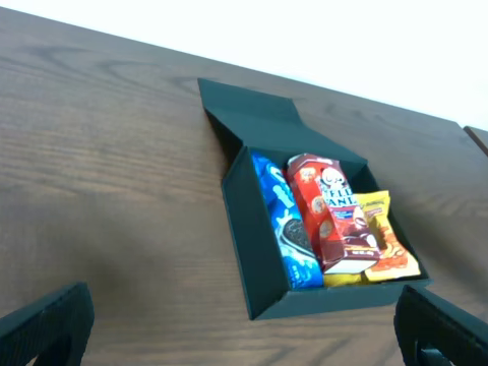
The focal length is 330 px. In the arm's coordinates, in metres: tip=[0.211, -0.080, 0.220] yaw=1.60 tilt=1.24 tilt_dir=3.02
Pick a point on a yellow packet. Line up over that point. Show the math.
Yellow packet: at (395, 265)
Spot straight below the gripper: below the picture
Offset right in the picture ≈ 0.256 m
Offset up in the picture ≈ 0.145 m
Picture right, in the arm's axes = (cos(yaw), sin(yaw)) = (cos(1.60), sin(1.60)) = (-0.029, 1.000)
Picture up, in the arm's axes = (-sin(yaw), cos(yaw)) = (-1.000, -0.029)
Move = offset right · picture right + offset up · picture up = 0.256 · (-0.029, 1.000) + 0.145 · (-1.000, -0.029) = (-0.152, 0.252) m
Target = tip + move = (0.211, -0.080) + (-0.152, 0.252) = (0.059, 0.172) m
Distance to move = √((-0.152)² + 0.252²) = 0.294 m
Already lined up (within 0.02 m)? 0.294 ≥ 0.02, so no
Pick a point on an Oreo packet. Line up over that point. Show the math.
Oreo packet: at (298, 257)
Spot straight below the gripper: below the picture
Offset right in the picture ≈ 0.122 m
Offset up in the picture ≈ 0.120 m
Picture right, in the arm's axes = (cos(yaw), sin(yaw)) = (cos(1.60), sin(1.60)) = (-0.029, 1.000)
Picture up, in the arm's axes = (-sin(yaw), cos(yaw)) = (-1.000, -0.029)
Move = offset right · picture right + offset up · picture up = 0.122 · (-0.029, 1.000) + 0.120 · (-1.000, -0.029) = (-0.124, 0.119) m
Target = tip + move = (0.211, -0.080) + (-0.124, 0.119) = (0.087, 0.039) m
Distance to move = √((-0.124)² + 0.119²) = 0.172 m
Already lined up (within 0.02 m)? 0.172 ≥ 0.02, so no
